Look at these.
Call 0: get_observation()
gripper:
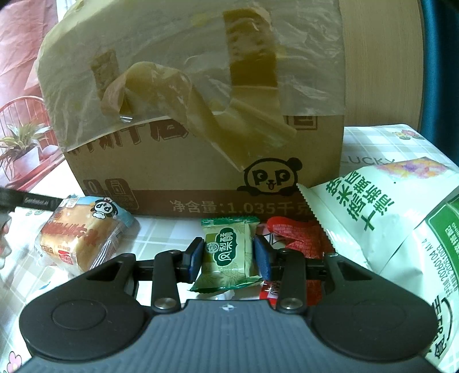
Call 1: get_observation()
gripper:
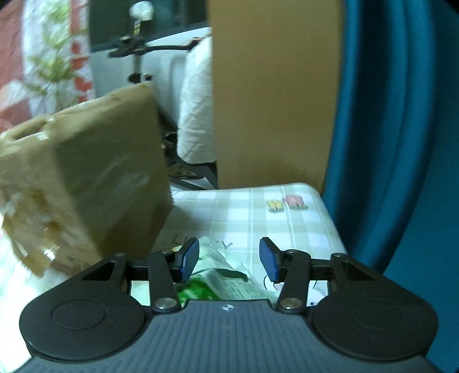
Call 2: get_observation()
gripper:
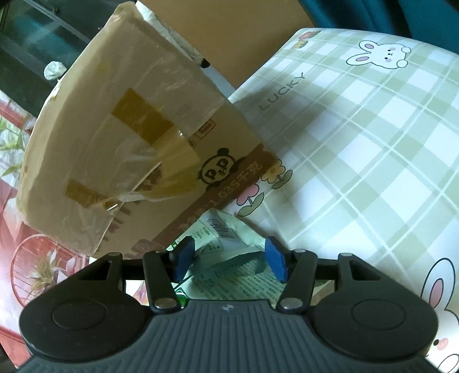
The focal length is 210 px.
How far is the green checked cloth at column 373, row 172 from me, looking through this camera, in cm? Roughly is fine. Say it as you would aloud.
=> sixteen centimetres
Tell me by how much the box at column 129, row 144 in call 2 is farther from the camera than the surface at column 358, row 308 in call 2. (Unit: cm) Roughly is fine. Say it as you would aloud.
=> thirteen centimetres
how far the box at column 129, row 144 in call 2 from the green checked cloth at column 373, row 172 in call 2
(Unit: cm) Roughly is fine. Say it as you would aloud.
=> twenty-two centimetres
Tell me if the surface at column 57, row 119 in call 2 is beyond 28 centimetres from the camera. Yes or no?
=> no
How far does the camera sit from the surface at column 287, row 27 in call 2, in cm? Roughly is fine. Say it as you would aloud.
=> forty-two centimetres
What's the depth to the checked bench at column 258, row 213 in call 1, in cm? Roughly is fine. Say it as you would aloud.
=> thirty-four centimetres
